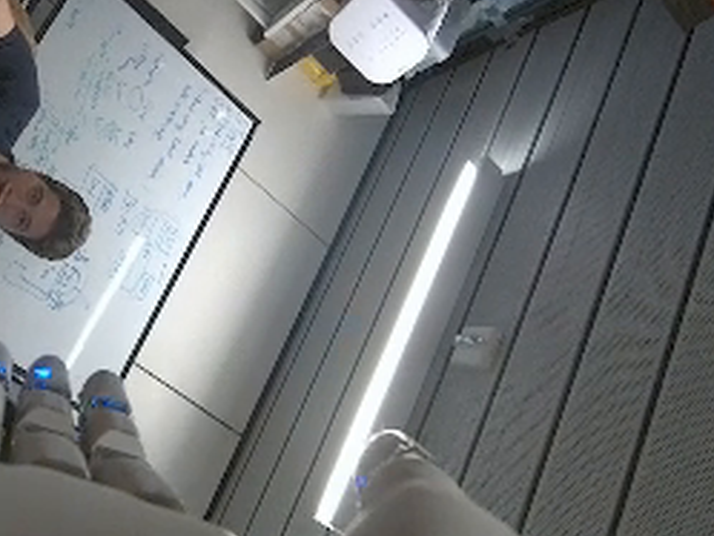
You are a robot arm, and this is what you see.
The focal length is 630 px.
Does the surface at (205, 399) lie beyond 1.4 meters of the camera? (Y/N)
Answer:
Y.
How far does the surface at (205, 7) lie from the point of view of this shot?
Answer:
2.24 meters.
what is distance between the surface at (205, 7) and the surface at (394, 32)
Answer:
0.70 meters.
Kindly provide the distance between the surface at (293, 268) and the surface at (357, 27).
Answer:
0.87 meters.
